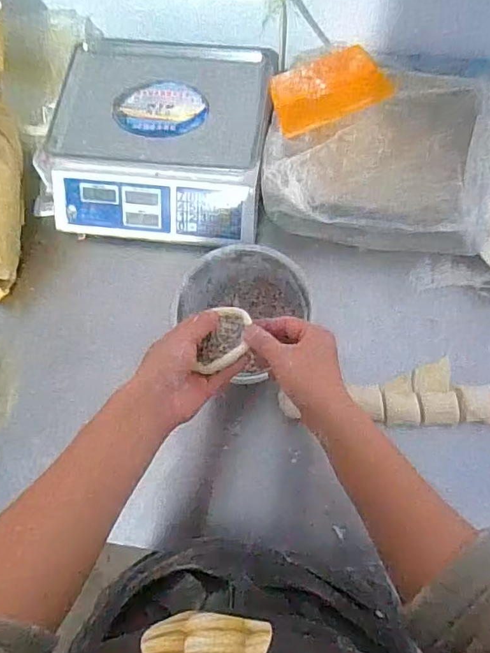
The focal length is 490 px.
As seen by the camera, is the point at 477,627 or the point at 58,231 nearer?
the point at 477,627

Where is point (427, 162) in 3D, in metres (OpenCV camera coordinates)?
(0.286, -0.257, 0.746)

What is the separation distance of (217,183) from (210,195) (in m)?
0.02

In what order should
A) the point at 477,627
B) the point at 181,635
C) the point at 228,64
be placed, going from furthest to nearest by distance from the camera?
1. the point at 228,64
2. the point at 477,627
3. the point at 181,635

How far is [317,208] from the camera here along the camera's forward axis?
719mm

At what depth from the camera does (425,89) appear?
781 millimetres

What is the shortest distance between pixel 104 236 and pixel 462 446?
0.66m

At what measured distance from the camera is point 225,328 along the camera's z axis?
55.3cm

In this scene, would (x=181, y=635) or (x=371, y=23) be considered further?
(x=371, y=23)

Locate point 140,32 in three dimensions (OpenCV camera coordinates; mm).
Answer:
(-188, -530, 878)

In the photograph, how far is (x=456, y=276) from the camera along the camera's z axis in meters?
0.78

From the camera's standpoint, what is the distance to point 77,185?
0.81m

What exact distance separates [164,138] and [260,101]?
0.17 m

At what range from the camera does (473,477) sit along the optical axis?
695 millimetres

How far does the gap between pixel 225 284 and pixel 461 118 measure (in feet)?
1.51

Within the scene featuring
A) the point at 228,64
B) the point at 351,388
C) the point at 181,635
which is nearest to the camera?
the point at 181,635

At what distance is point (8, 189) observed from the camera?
76.0 centimetres

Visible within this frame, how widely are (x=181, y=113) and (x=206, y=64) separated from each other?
3.97 inches

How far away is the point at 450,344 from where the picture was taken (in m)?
0.76

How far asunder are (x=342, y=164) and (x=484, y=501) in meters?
0.54

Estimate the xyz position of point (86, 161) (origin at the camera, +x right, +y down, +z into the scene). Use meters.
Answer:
(-0.253, -0.265, 0.787)

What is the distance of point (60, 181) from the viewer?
2.632 ft
